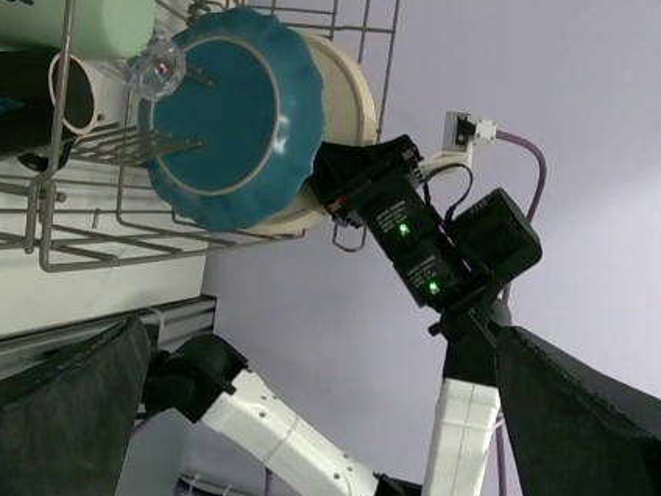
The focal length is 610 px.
Taken left-right from the claw, the blue bowl at (258,113) is located 0.073 m left.
Counting only the direction the gripper points, the blue bowl at (258,113) is ahead of the jaw tips by 0.352 m.
